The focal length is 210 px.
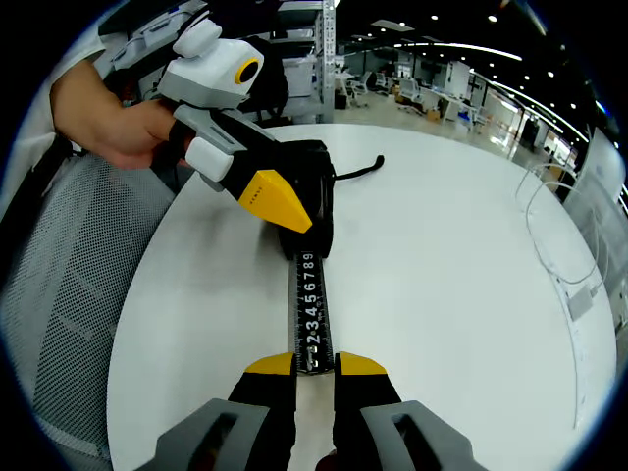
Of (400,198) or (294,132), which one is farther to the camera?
(294,132)

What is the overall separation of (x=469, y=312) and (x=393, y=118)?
3555mm

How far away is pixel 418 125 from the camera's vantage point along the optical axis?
102.48 inches

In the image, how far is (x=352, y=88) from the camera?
10.653 ft

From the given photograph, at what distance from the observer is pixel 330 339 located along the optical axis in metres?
0.114

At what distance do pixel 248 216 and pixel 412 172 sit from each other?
24.9 cm

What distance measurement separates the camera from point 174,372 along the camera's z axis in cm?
11.4

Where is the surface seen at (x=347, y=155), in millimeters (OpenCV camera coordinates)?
(49, -154, 311)

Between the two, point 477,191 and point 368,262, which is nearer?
point 368,262

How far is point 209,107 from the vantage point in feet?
0.414

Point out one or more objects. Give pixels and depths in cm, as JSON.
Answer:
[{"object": "blade", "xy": [309, 294], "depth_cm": 13.0}]

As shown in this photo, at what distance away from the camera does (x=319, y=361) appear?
10.6 centimetres

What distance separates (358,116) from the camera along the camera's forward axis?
103.97 inches

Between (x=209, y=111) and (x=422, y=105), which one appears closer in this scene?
(x=209, y=111)

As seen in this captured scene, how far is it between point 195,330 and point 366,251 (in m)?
0.166

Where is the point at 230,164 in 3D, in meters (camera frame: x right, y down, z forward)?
(-0.058, -0.057, 0.122)

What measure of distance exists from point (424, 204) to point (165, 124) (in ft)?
0.955

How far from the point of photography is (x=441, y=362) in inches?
4.83
